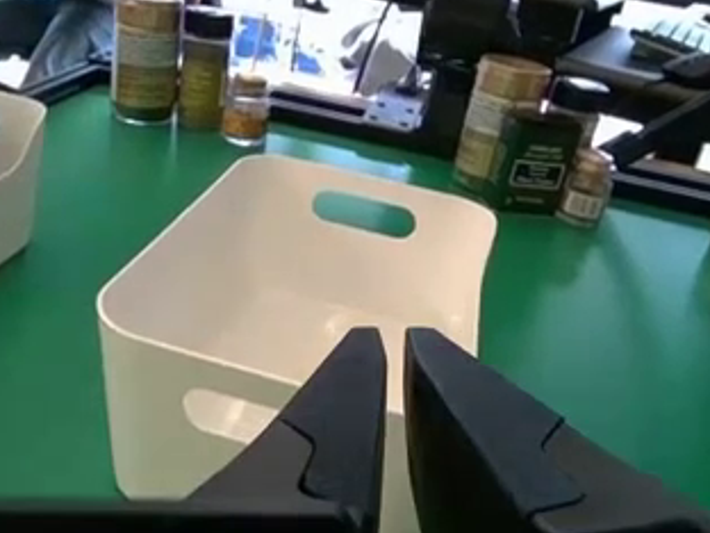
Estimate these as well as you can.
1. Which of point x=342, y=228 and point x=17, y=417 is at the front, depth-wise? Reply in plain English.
Pretty sure it's point x=17, y=417.
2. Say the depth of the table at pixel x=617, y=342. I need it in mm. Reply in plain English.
462 millimeters from the camera.
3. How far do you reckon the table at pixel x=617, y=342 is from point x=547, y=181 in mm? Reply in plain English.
Estimated: 187 millimeters.
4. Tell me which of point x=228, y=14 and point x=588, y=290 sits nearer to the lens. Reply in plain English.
Point x=588, y=290.
